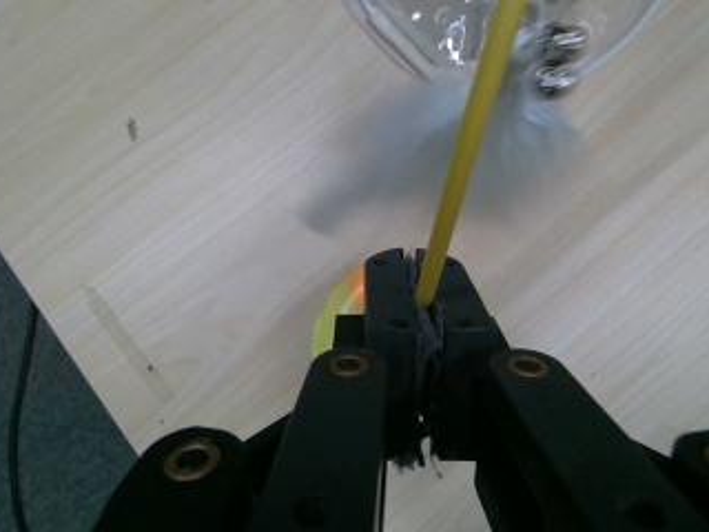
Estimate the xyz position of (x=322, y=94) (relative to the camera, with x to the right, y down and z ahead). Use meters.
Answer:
(-0.020, -0.110, 0.308)

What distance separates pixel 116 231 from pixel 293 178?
11.6cm

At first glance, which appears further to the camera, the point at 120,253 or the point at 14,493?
the point at 14,493

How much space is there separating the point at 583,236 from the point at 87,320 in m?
0.304

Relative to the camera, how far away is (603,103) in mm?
295

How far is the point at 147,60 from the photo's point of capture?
32.0 cm

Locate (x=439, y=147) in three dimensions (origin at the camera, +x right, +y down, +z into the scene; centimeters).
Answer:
(5.3, -7.4, 29.7)

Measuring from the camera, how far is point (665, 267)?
10.93 inches

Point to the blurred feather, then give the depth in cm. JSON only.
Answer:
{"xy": [419, 156], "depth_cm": 29.7}

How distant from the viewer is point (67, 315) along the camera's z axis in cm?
29.7

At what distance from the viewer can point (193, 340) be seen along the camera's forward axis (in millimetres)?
290

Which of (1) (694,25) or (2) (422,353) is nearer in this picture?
(2) (422,353)

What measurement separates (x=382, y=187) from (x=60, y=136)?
0.695 feet

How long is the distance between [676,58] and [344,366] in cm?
33.4

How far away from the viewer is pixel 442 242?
0.096m

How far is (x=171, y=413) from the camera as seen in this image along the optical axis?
28.4cm

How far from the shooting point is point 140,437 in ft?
0.929

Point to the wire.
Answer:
[464,156]

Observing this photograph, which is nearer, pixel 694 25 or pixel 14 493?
pixel 694 25
